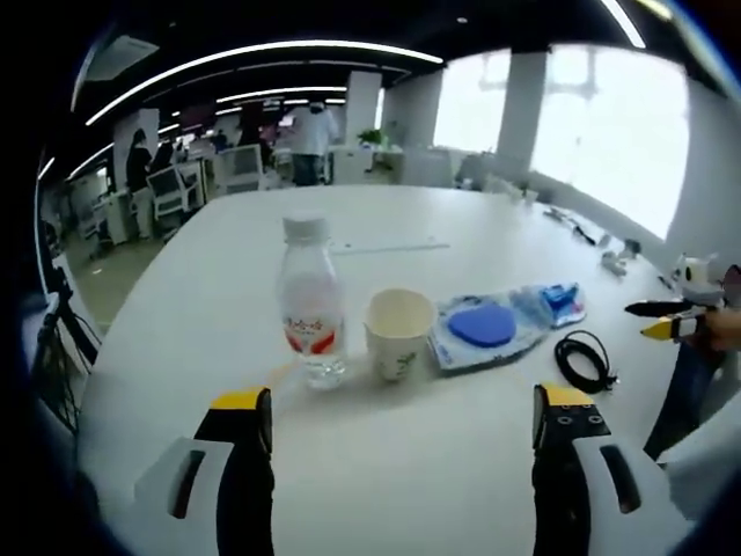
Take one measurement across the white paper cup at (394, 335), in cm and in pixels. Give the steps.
Real size: about 9.4 cm
Edges: (381, 377), (409, 291)
Size in pixels = sqrt((409 - 381)^2 + (377 - 291)^2) = 90 px
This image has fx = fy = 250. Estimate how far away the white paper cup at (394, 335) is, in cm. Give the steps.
Depth = focal length * real size / size in pixels = 250 * 9.4 / 90 = 26.1 cm
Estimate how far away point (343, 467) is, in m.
0.170
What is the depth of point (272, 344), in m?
0.273
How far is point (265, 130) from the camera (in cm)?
229.3
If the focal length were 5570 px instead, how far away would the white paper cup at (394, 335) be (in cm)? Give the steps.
Depth = focal length * real size / size in pixels = 5570 * 9.4 / 90 = 581.8 cm
